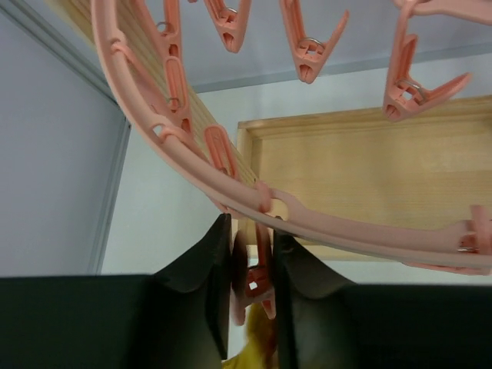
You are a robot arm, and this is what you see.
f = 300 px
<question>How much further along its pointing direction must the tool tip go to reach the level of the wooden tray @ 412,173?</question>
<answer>0.240 meters.</answer>
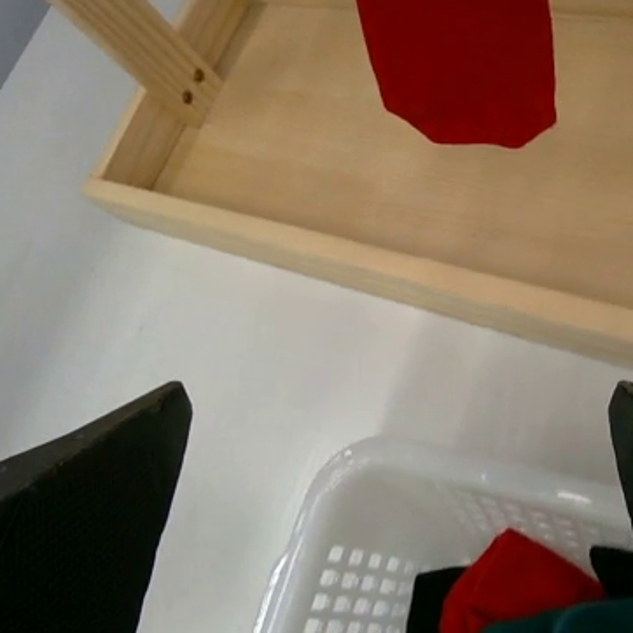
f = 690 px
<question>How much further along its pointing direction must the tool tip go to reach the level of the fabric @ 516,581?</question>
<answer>0.019 meters.</answer>
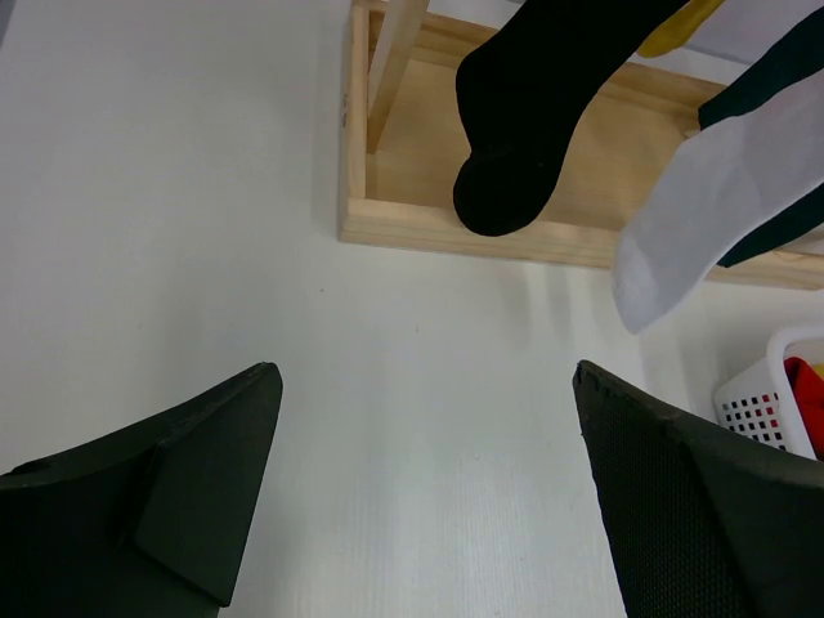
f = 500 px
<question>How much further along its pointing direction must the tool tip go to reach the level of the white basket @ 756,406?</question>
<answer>0.135 meters.</answer>
